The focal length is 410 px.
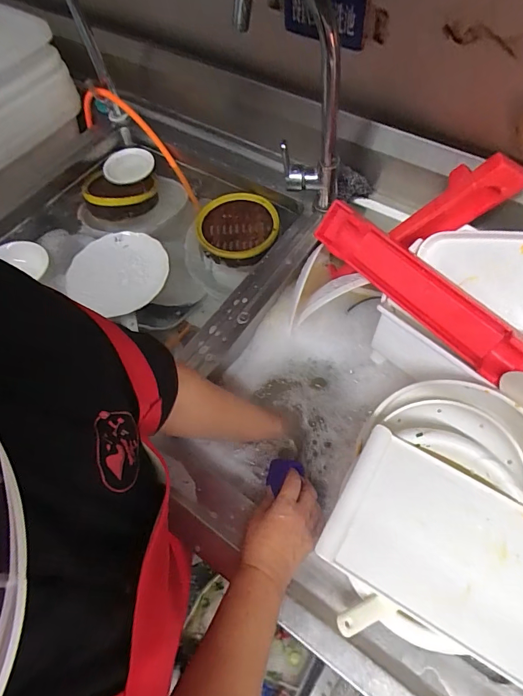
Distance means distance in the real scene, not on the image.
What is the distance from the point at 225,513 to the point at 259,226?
56.0cm

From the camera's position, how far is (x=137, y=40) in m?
0.85

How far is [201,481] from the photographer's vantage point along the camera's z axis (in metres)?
0.56

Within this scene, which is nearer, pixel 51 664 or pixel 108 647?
pixel 51 664

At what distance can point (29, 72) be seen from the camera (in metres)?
0.87

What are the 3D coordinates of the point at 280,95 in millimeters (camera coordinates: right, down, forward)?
(34, -459, 753)

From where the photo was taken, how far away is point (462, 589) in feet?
1.49

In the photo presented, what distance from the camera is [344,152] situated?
734mm

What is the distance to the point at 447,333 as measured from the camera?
597 millimetres

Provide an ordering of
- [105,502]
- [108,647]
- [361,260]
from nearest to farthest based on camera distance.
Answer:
[108,647] < [105,502] < [361,260]

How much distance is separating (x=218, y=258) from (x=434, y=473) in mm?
530

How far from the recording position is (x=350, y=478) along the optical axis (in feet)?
1.67

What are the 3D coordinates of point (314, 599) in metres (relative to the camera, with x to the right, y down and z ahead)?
(0.062, 0.295, 0.483)

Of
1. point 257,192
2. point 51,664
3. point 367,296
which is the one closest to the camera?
point 51,664

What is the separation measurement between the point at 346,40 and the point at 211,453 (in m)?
0.69

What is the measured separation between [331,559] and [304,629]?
8.3 centimetres

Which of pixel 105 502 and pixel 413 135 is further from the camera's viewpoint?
pixel 413 135

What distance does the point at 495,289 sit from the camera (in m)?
0.59

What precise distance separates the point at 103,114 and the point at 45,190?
0.703 feet

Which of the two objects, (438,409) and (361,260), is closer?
(438,409)

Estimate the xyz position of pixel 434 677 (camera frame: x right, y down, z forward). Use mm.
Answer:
(185, 354, 442)

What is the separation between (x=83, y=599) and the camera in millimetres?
238

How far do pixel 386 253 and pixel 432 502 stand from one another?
14.26 inches
